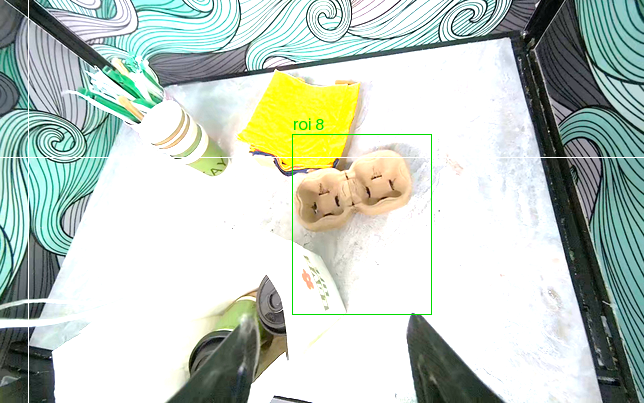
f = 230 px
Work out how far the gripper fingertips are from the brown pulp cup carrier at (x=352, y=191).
About 336 mm.
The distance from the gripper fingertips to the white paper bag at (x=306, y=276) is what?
About 203 mm.
